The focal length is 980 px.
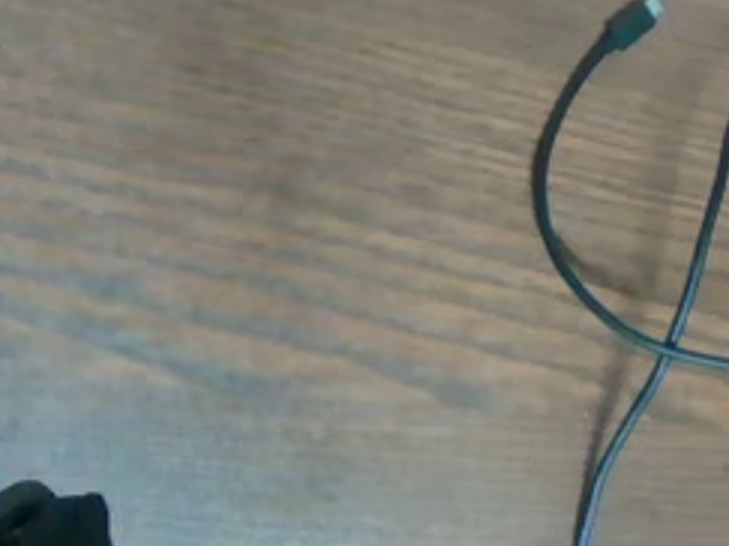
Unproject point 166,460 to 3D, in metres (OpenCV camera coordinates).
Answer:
(-0.063, 0.062, 0.347)

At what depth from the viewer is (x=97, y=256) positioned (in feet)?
1.131

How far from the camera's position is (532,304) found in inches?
14.75

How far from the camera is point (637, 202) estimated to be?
38.6 centimetres

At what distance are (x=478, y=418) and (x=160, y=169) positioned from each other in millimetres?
145

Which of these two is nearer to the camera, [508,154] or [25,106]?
[25,106]

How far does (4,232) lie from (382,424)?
14.1 cm

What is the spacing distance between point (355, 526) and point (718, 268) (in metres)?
0.178

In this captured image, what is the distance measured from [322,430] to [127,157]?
11.6 centimetres

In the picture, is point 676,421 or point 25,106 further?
point 676,421

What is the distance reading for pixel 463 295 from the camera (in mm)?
370

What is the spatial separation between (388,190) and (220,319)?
75 mm

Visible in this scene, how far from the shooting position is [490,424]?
370 mm

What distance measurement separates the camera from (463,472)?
1.205ft

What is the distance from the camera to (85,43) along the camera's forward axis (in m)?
0.346

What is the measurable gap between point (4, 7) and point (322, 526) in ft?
0.675

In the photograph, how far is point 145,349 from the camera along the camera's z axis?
13.65 inches

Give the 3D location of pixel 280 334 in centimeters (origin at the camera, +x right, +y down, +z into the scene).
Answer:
(-2.7, 2.1, 35.6)

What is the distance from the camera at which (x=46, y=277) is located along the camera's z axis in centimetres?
34.1

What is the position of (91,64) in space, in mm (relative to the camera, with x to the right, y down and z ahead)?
(-90, -71, 346)

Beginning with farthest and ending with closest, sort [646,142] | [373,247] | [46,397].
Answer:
1. [646,142]
2. [373,247]
3. [46,397]

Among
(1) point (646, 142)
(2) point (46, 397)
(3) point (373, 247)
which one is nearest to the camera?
(2) point (46, 397)
